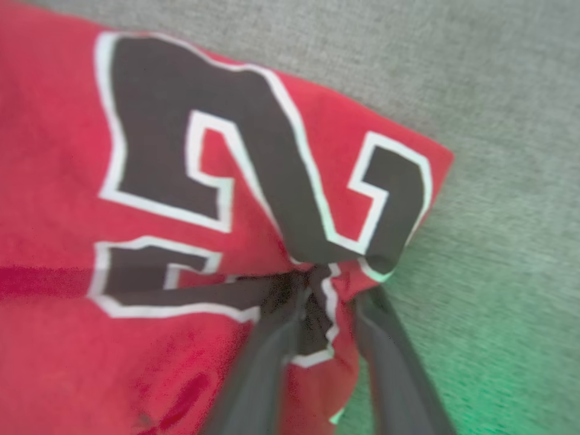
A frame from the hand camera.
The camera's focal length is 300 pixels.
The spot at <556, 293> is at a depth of 7.5 centimeters.
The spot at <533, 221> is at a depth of 7.6 centimeters.
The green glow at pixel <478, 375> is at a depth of 7.9 centimeters.
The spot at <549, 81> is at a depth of 7.6 centimeters.
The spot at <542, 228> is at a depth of 7.5 centimeters.
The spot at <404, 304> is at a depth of 8.4 centimeters.
